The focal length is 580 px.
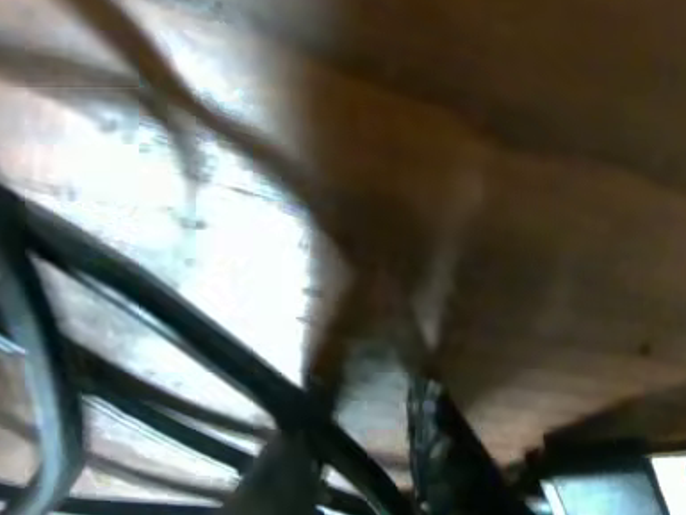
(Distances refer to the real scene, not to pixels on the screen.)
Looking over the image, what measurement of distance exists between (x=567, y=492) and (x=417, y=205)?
5.8cm

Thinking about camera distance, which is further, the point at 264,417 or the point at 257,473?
the point at 264,417

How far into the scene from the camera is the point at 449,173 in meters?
0.070

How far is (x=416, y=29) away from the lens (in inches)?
2.38

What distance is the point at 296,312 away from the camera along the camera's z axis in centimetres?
8.6

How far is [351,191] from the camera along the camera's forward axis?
0.073 meters

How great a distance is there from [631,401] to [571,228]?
1.43 inches

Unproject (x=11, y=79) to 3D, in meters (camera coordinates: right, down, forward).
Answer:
(-0.039, -0.021, 0.068)

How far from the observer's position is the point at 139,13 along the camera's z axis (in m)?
0.062

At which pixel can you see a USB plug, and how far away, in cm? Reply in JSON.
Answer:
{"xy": [672, 490], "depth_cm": 8.8}

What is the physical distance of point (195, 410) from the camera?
0.333 ft

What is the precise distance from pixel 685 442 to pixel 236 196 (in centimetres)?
7.9

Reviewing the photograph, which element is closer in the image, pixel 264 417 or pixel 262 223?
pixel 262 223

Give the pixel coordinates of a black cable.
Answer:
(184, 325)

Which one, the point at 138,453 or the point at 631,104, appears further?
the point at 138,453

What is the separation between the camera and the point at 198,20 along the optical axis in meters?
0.062

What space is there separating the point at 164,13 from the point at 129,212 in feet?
0.091

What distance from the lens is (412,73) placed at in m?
0.063

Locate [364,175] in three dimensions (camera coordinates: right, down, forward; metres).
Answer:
(0.003, -0.010, 0.072)
